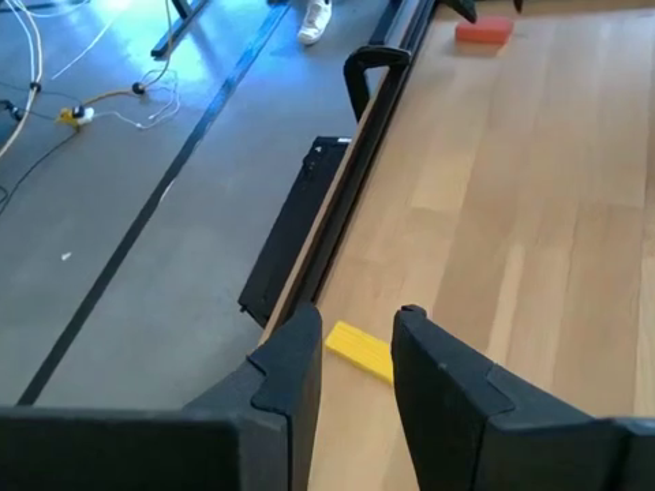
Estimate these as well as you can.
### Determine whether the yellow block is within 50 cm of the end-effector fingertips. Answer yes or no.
yes

